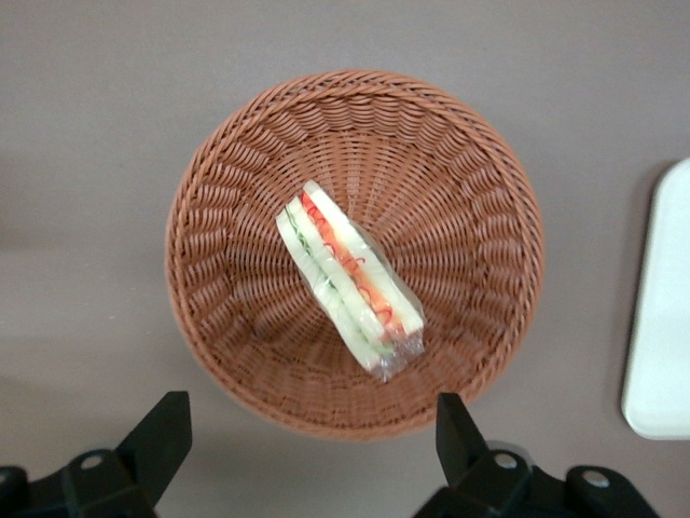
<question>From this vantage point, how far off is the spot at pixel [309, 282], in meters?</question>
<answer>It's 0.298 meters away.</answer>
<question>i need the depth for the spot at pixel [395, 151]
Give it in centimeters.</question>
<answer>The depth is 34.5 centimeters.</answer>
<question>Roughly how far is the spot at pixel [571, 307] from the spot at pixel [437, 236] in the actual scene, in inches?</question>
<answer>roughly 5.8 inches</answer>
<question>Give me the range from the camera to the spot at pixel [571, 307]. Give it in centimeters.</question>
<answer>Looks like 38.5 centimeters.</answer>
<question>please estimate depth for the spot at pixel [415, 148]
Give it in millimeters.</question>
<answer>Maybe 347 millimeters.</answer>
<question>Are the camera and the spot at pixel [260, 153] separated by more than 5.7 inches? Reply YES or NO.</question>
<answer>YES</answer>
